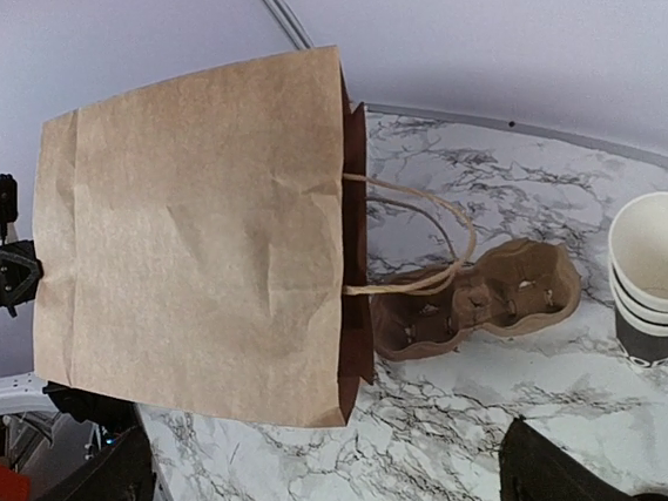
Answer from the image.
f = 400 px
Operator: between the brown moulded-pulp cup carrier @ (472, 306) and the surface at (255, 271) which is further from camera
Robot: the brown moulded-pulp cup carrier @ (472, 306)
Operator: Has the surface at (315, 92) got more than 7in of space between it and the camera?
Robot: yes
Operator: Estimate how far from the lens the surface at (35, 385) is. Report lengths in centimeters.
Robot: 49.2cm
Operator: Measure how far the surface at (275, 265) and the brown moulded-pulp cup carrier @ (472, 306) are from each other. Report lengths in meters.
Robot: 0.212m
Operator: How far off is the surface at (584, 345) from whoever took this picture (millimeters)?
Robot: 322mm
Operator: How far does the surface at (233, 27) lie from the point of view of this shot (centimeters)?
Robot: 72.0cm
